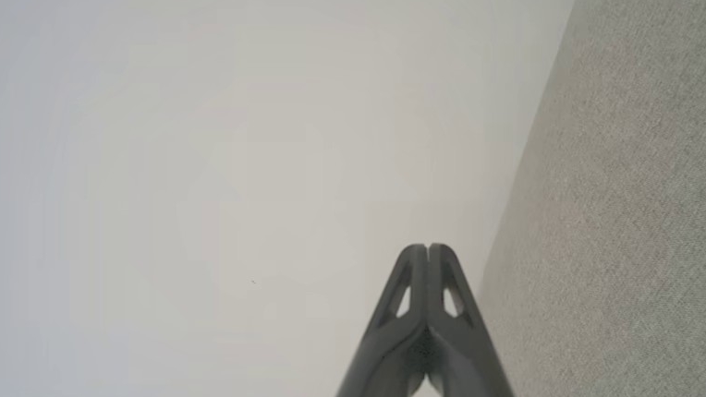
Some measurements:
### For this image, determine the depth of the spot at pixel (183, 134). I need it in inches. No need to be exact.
25

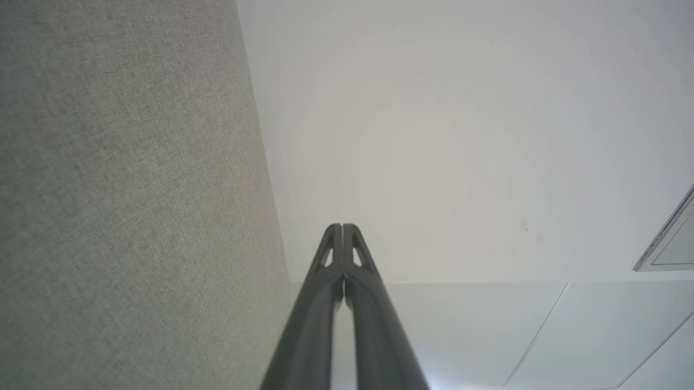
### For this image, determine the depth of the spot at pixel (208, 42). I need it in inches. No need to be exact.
10

